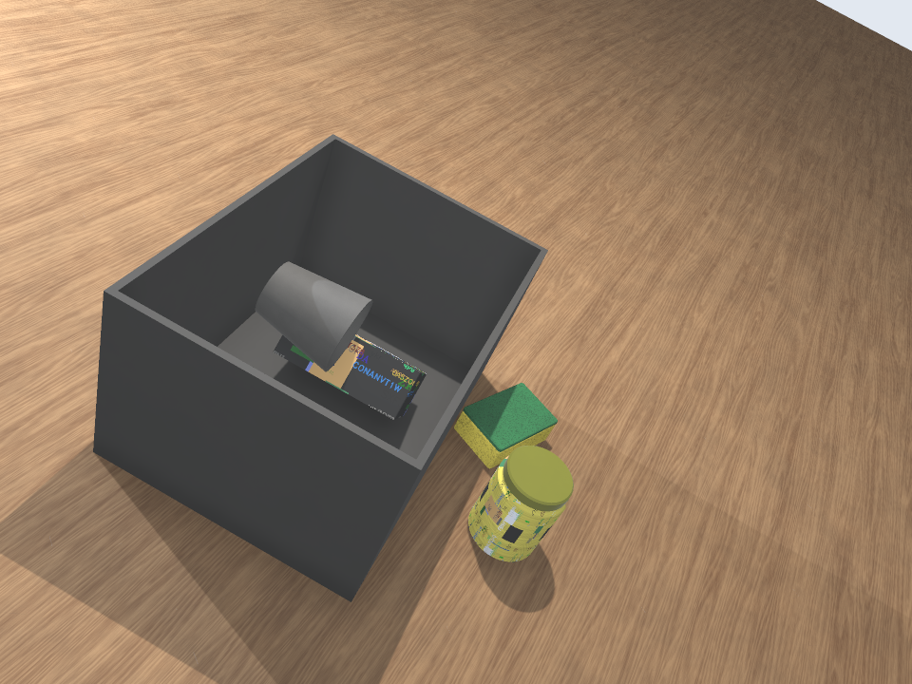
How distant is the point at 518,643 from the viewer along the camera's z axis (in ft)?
2.56

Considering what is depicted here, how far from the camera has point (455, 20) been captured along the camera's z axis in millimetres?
2017

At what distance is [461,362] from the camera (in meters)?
1.05

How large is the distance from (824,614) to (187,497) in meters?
0.78

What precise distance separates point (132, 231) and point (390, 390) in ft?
1.45

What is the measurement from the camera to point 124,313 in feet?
2.08

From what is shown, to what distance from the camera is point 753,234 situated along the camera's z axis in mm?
1708

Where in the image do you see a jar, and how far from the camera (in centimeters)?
(521, 503), 78.4 centimeters

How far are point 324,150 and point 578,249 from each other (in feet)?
2.00

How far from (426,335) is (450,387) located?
0.278 feet

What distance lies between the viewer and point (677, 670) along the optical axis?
82.5 cm

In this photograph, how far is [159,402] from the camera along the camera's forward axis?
68.4cm

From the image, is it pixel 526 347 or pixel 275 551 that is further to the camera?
pixel 526 347

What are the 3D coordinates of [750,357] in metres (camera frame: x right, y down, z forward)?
(0.512, 0.027, 1.330)

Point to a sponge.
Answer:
(504, 424)

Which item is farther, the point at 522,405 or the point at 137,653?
the point at 522,405

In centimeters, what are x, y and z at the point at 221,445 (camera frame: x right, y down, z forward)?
(-21.0, 9.3, 68.5)

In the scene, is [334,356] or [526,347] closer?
[334,356]

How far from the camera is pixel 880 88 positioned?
3.21 metres
